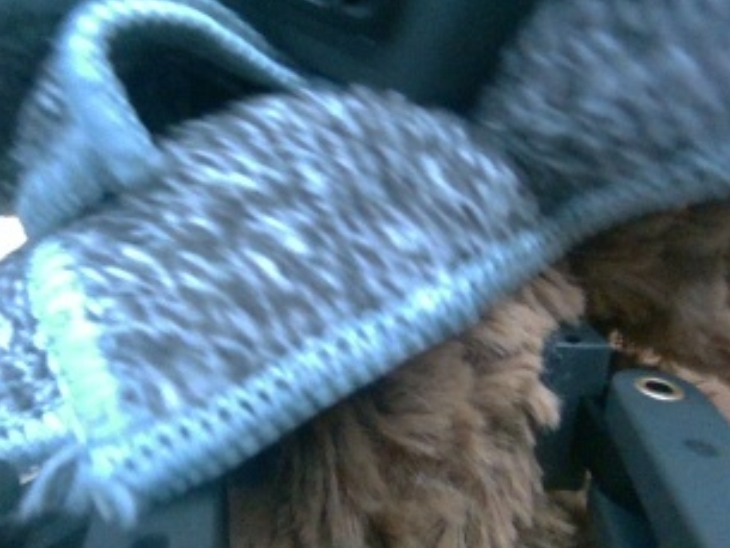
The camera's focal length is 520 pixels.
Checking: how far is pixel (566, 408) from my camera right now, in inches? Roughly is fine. Depth: 3 in.
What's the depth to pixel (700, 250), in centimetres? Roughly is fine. Estimated at 9 cm.
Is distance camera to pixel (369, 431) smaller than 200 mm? yes
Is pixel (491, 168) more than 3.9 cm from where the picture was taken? yes
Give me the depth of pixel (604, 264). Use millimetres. Roughly 85 mm from the viewpoint.
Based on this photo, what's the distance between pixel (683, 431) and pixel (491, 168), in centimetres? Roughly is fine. It comes to 5 cm.
